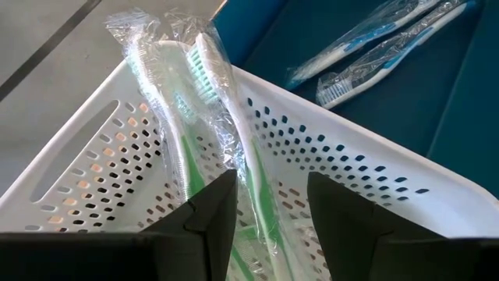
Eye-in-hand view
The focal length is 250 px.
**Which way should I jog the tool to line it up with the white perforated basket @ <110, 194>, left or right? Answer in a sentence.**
To center on the white perforated basket @ <110, 194>, the arm must translate left.

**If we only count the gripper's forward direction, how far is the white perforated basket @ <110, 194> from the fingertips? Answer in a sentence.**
The along-axis distance from the fingertips to the white perforated basket @ <110, 194> works out to 42 millimetres.

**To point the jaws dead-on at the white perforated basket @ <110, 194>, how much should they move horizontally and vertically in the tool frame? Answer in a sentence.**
In the gripper's own frame, pointing the fingers straight at the white perforated basket @ <110, 194> calls for a shift of 100 millimetres to the left and 30 millimetres down.

